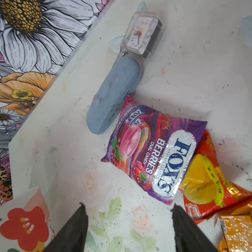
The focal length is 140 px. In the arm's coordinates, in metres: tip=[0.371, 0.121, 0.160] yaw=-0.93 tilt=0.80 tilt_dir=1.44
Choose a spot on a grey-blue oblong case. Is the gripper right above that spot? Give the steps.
Grey-blue oblong case: pixel (115, 96)
Where the gripper would land: (181, 176)
Gap right in the image ≈ -0.115 m
Gap up in the image ≈ 0.125 m
Image right, in the arm's axes = (cos(yaw), sin(yaw)) = (cos(-0.93), sin(-0.93)) = (0.598, -0.802)
Image up, in the arm's axes = (-sin(yaw), cos(yaw)) = (0.802, 0.598)
Move = gap right × image right + gap up × image up = -0.115 × (0.598, -0.802) + 0.125 × (0.802, 0.598) = (0.031, 0.167) m
Goal = tip + move = (0.371, 0.121) + (0.031, 0.167) = (0.402, 0.288) m
Distance to move = √(0.031² + 0.167²) = 0.170 m
Lined up (within 0.02 m)? 0.170 ≥ 0.02, so no
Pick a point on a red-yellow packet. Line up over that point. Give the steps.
Red-yellow packet: pixel (209, 187)
Where the gripper would land: (181, 176)
Gap right in the image ≈ 0.033 m
Gap up in the image ≈ -0.007 m
Image right, in the arm's axes = (cos(yaw), sin(yaw)) = (cos(-0.93), sin(-0.93)) = (0.598, -0.802)
Image up, in the arm's axes = (-sin(yaw), cos(yaw)) = (0.802, 0.598)
Move = gap right × image right + gap up × image up = 0.033 × (0.598, -0.802) + (-0.007) × (0.802, 0.598) = (0.014, -0.031) m
Goal = tip + move = (0.371, 0.121) + (0.014, -0.031) = (0.385, 0.090) m
Distance to move = √(0.014² + (-0.031)²) = 0.034 m
Lined up before moving (within 0.02 m)? 0.034 ≥ 0.02, so no
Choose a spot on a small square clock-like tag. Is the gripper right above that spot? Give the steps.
Small square clock-like tag: pixel (141, 32)
Where the gripper would land: (181, 176)
Gap right in the image ≈ -0.061 m
Gap up in the image ≈ 0.220 m
Image right, in the arm's axes = (cos(yaw), sin(yaw)) = (cos(-0.93), sin(-0.93)) = (0.598, -0.802)
Image up, in the arm's axes = (-sin(yaw), cos(yaw)) = (0.802, 0.598)
Move = gap right × image right + gap up × image up = -0.061 × (0.598, -0.802) + 0.220 × (0.802, 0.598) = (0.140, 0.180) m
Goal = tip + move = (0.371, 0.121) + (0.140, 0.180) = (0.511, 0.301) m
Distance to move = √(0.140² + 0.180²) = 0.228 m
Lined up (within 0.02 m)? 0.228 ≥ 0.02, so no
